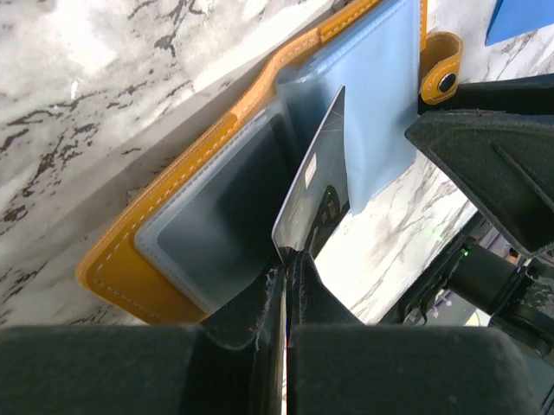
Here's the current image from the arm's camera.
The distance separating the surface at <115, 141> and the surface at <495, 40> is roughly 230 mm.
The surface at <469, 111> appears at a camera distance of 157 mm.
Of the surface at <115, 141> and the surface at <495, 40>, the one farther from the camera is the surface at <495, 40>.
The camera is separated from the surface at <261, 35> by 113 mm.
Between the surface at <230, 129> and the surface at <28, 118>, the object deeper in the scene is the surface at <230, 129>.
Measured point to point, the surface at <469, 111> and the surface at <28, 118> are 157 mm apart.
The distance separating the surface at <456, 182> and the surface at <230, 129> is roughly 110 mm.
